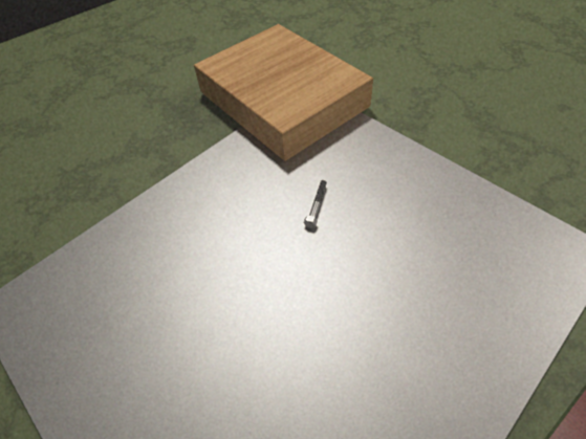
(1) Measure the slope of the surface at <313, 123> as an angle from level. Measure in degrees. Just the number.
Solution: 90
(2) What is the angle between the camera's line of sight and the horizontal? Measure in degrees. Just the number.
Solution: 54
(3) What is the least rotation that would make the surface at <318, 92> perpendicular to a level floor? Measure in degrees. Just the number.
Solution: 90
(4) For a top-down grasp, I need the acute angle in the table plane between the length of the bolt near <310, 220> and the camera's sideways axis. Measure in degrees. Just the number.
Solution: 73
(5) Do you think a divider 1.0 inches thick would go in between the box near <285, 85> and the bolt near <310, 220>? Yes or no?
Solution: Yes.
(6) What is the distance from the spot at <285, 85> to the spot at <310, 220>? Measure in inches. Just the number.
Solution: 5.6
